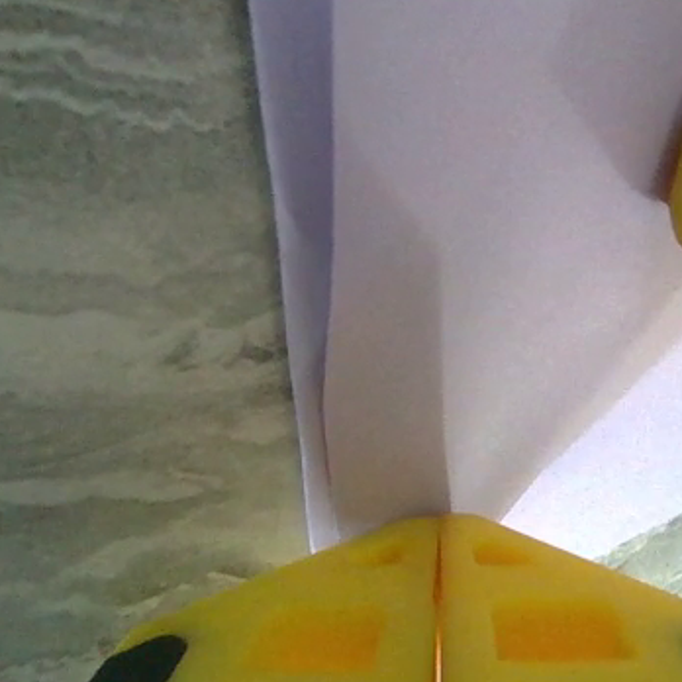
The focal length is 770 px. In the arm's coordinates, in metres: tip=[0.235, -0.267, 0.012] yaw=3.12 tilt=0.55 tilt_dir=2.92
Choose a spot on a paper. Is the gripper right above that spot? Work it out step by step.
Paper: at (500, 332)
Where the gripper would land: (427, 552)
Offset right in the image ~ 0.009 m
Offset up in the image ~ 0.031 m
Image right, in the arm's axes = (cos(yaw), sin(yaw)) = (cos(3.12), sin(3.12)) = (-1.000, 0.022)
Image up, in the arm's axes = (-sin(yaw), cos(yaw)) = (-0.022, -1.000)
Move = offset right * image right + offset up * image up = 0.009 * (-1.000, 0.022) + 0.031 * (-0.022, -1.000) = (-0.010, -0.031) m
Goal = tip + move = (0.235, -0.267) + (-0.010, -0.031) = (0.225, -0.298) m
Length of the move = sqrt((-0.010)**2 + (-0.031)**2) = 0.033 m
Lined up (within 0.02 m)? 0.033 >= 0.02, so no
